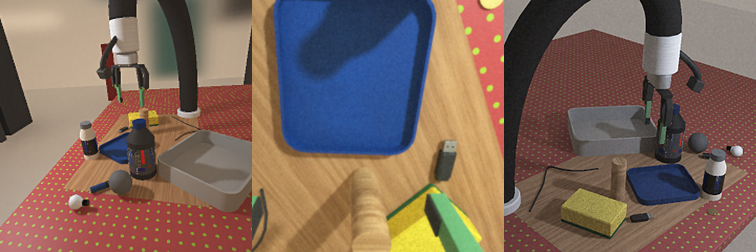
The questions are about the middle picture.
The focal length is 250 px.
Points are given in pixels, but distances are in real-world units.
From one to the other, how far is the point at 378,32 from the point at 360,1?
0.090 feet

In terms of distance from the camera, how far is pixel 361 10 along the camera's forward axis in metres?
0.199

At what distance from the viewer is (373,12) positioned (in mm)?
201

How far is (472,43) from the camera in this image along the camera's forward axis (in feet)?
0.737

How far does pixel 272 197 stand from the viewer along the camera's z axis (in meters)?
0.258

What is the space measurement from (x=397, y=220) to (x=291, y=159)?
133mm

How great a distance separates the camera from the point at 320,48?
0.673 ft

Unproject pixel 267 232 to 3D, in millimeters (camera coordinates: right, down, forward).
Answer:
(-132, 128, 276)

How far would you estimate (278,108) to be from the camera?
0.222 metres

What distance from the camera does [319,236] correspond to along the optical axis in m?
0.288

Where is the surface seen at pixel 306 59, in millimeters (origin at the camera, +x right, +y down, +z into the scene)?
(-61, -57, 207)

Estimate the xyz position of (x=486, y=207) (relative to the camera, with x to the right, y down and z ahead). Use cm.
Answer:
(12.5, 9.5, 29.8)

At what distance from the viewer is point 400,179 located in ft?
0.884

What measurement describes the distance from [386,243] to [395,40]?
6.36 inches

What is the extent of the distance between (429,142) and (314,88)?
0.414 feet

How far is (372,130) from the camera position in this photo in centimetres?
24.0
